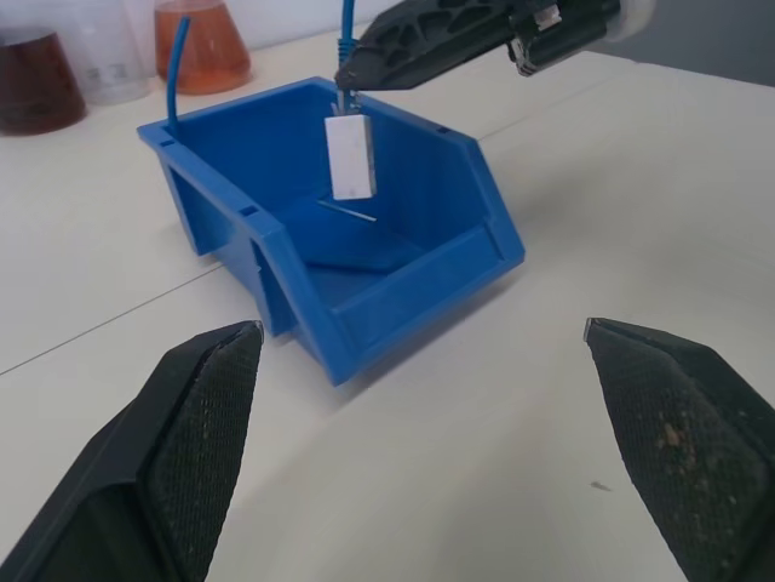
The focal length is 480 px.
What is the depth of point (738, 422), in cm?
6.2
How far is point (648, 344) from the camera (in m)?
0.080
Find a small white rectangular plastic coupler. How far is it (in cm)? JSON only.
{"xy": [348, 132], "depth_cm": 20.6}
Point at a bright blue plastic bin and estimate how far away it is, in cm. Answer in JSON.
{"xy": [359, 260], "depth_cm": 28.6}
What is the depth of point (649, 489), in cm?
7.9
